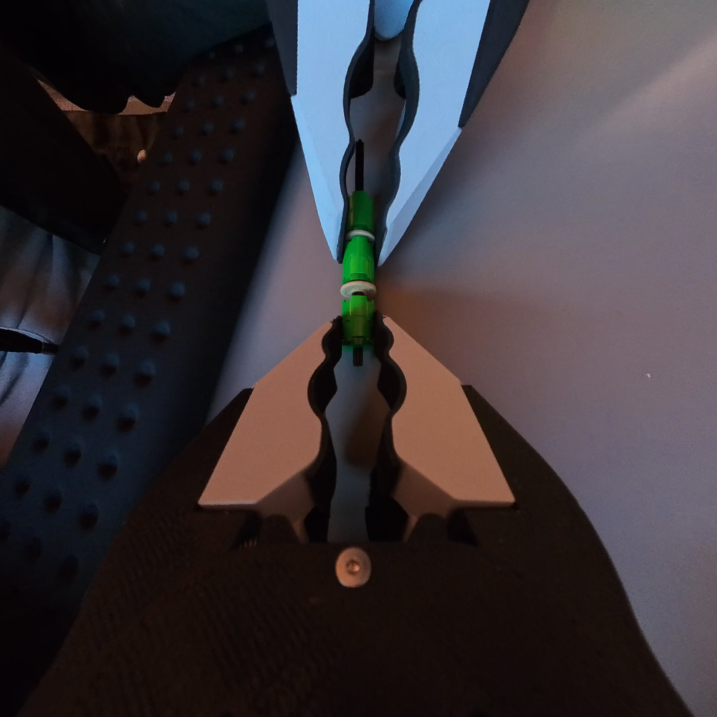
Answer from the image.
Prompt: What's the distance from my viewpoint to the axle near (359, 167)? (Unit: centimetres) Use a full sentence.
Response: The estimated depth of the axle near (359, 167) from the camera is 16.7 cm.

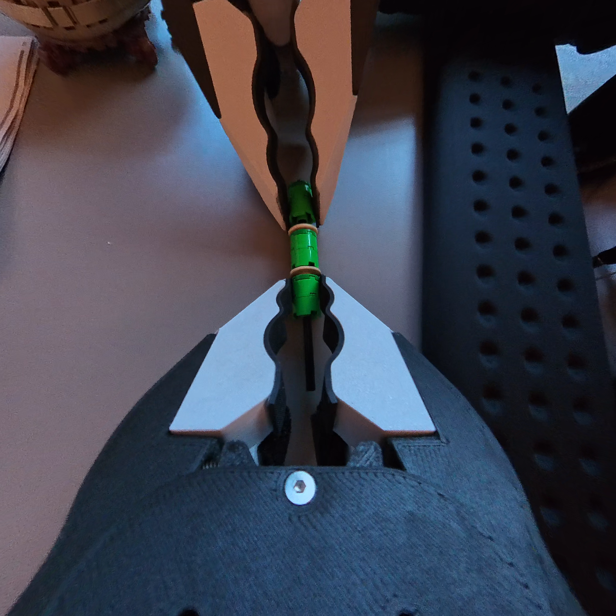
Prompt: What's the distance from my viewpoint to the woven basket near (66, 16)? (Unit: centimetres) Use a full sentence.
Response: The estimated depth of the woven basket near (66, 16) from the camera is 14.3 cm.

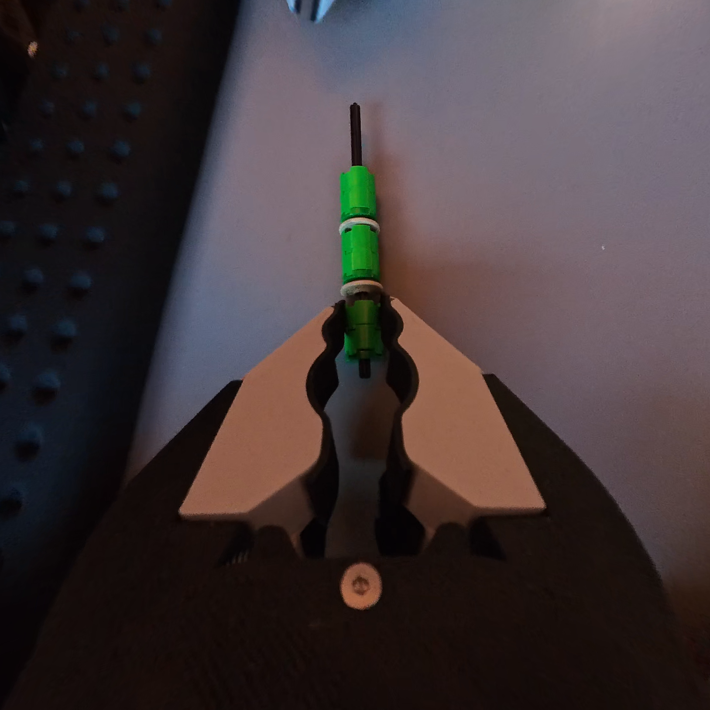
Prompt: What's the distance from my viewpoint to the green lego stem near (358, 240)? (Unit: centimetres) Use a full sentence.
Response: The estimated depth of the green lego stem near (358, 240) from the camera is 14.1 cm.

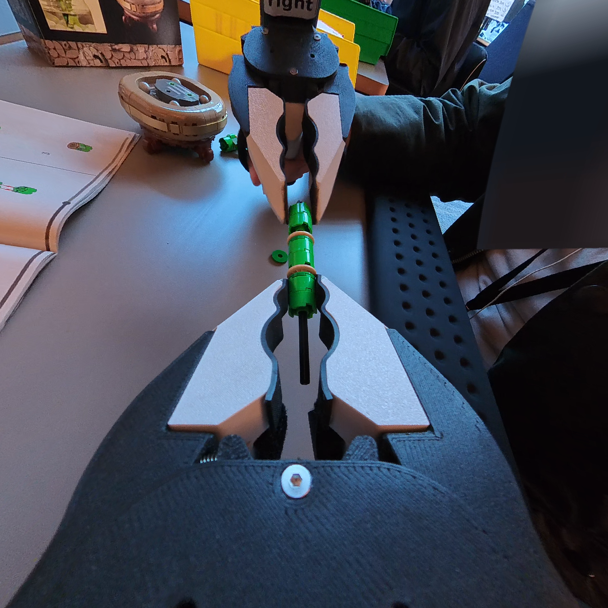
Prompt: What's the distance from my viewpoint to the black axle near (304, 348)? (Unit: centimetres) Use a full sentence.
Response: The estimated depth of the black axle near (304, 348) from the camera is 13.1 cm.

